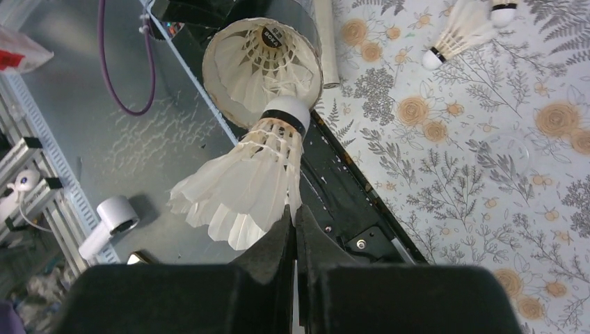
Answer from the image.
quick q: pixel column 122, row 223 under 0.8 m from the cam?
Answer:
Yes
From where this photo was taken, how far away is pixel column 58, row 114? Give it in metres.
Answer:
The camera is 0.629 m from pixel column 58, row 114.
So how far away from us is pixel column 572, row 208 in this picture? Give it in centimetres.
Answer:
It's 37.0 cm away.
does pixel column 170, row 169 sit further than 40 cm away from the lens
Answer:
Yes
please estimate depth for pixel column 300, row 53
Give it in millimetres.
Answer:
Roughly 178 mm from the viewpoint.
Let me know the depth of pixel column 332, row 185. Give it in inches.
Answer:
Pixel column 332, row 185 sits about 18.0 in away.
